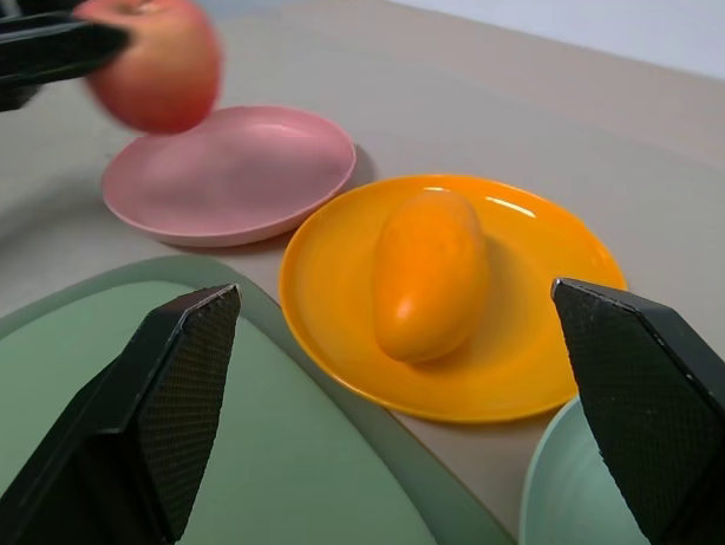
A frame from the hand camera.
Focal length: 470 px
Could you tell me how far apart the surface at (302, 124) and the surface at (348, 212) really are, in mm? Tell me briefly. Approximately 152 millimeters.
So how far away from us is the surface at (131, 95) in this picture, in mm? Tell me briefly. Maybe 231 millimeters.
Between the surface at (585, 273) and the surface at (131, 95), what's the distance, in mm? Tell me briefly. About 268 millimeters.
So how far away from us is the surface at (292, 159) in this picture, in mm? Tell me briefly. That's 398 millimeters.
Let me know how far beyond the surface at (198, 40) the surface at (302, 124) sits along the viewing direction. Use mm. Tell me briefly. Roughly 194 millimeters farther from the camera.
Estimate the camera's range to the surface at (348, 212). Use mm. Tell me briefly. 323 millimeters.
